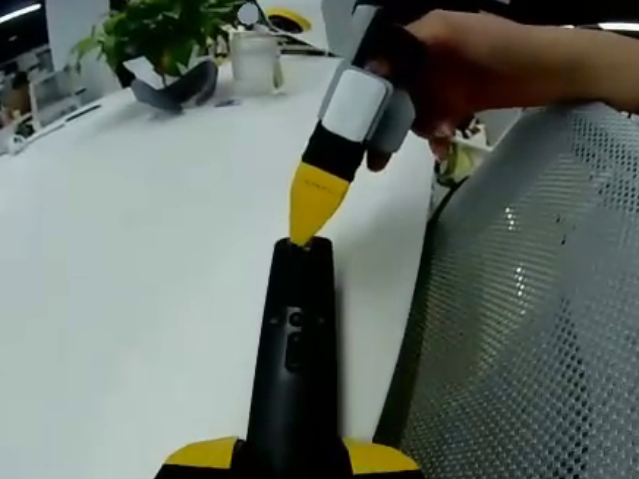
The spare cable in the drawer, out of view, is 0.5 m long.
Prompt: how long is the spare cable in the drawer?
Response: 0.5 m

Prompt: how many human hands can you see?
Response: one

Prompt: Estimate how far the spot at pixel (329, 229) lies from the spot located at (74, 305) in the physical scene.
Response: Straight line: 19.6 centimetres.

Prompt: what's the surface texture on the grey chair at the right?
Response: mesh with small holes

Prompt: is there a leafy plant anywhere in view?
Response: Yes, there's a green leafy plant at the back of the table.

